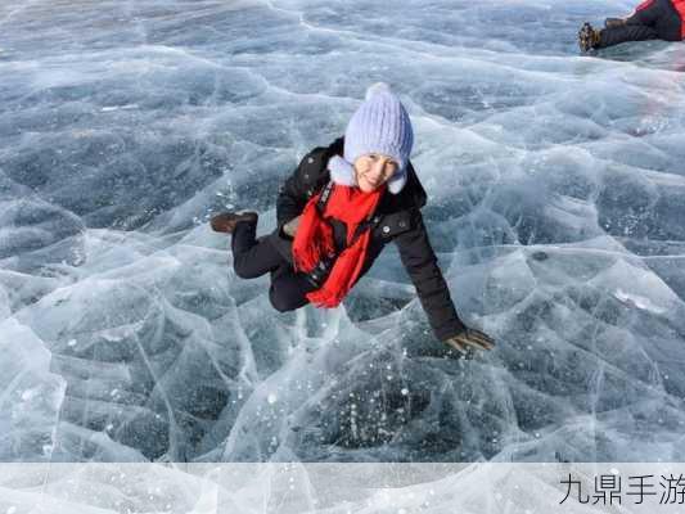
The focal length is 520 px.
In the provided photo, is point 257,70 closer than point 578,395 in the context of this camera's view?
No

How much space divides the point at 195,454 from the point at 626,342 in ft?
5.14

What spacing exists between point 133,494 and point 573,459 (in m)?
1.33

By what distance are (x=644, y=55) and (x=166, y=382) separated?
469 centimetres

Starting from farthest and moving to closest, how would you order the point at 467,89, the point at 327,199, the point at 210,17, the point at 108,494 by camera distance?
the point at 210,17
the point at 467,89
the point at 327,199
the point at 108,494

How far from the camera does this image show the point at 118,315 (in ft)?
6.80

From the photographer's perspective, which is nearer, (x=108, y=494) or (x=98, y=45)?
(x=108, y=494)

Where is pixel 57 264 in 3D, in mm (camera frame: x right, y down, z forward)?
(-1302, 32, 2344)

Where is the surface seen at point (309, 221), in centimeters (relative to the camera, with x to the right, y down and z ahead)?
(-12, -12, 180)

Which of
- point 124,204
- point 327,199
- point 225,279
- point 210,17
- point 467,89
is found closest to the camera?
point 327,199

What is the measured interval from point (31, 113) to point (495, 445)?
12.4 ft

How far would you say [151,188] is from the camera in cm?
286

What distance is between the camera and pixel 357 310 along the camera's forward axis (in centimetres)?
210

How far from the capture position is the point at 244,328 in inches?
79.7

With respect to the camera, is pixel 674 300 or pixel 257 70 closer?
pixel 674 300

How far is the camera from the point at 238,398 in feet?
5.80

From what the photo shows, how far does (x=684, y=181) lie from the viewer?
2.75 m

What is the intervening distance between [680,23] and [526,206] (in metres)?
3.33

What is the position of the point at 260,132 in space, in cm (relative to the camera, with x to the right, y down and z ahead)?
(-53, -80, 334)

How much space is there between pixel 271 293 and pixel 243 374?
351mm

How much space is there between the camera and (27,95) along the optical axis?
400 centimetres

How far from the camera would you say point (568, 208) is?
2.61 metres

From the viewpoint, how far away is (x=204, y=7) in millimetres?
6535
